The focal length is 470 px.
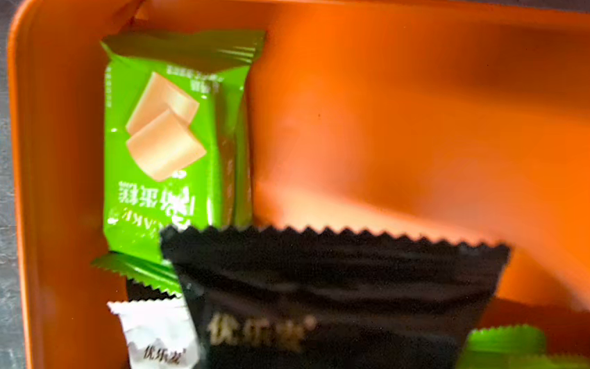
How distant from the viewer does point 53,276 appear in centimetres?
15.8

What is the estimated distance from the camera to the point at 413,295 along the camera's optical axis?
0.076 metres

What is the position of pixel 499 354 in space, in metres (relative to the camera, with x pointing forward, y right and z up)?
(0.158, 0.067, -0.051)

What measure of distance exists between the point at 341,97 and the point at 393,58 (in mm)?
22

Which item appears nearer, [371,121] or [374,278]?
[374,278]

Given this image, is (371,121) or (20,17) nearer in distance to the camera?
(20,17)

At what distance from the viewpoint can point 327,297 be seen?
7.7cm

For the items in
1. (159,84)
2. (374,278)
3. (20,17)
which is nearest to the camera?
(374,278)

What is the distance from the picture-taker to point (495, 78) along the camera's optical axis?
148 mm

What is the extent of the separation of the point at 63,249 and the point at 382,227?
108 mm

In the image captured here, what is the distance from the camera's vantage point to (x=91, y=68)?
0.154 meters

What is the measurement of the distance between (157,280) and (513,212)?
0.125m

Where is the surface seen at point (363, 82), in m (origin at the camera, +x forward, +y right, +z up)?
(0.159, 0.024, 0.034)

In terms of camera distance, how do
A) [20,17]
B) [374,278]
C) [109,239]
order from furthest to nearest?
[109,239], [20,17], [374,278]

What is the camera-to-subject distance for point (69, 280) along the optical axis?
0.165 meters

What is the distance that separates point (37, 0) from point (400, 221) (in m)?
0.130

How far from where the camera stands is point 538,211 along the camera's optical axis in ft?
0.517

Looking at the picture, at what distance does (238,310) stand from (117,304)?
0.114 metres

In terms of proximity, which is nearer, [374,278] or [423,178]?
[374,278]

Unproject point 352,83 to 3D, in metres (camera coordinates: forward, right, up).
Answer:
(0.160, 0.020, 0.033)

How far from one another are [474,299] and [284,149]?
4.20 inches

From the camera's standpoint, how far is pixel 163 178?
0.508 feet

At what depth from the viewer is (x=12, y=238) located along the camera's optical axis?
226mm
